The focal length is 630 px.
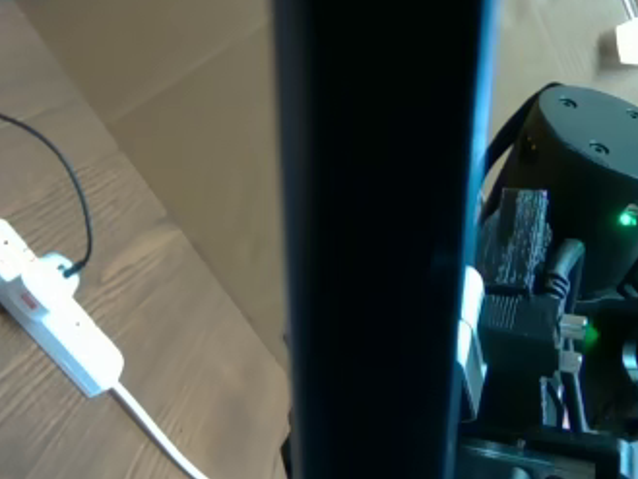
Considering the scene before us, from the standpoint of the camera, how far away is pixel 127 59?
959mm

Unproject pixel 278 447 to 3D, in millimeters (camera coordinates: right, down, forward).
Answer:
(-61, 317, 954)

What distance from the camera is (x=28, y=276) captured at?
615mm

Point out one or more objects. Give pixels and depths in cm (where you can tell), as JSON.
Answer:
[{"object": "thick white cord", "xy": [185, 464]}, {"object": "black plug", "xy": [70, 270], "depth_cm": 65.5}]

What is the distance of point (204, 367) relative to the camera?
895 millimetres

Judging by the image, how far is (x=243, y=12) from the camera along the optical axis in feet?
3.026

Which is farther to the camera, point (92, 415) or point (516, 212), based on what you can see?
point (92, 415)

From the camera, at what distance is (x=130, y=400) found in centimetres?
71.4

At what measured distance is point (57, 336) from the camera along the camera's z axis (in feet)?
2.127

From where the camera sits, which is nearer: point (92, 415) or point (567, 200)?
point (567, 200)

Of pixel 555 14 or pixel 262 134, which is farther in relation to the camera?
pixel 262 134

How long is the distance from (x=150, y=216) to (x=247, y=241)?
15.7 centimetres

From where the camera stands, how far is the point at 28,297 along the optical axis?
0.613m

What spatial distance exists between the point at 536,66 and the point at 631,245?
2.531 ft

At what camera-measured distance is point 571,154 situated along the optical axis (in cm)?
18.6

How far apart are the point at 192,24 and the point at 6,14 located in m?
0.245

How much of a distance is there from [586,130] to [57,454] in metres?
0.576

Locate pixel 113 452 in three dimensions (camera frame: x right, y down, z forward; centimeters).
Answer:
(-21.4, 22.4, 66.6)
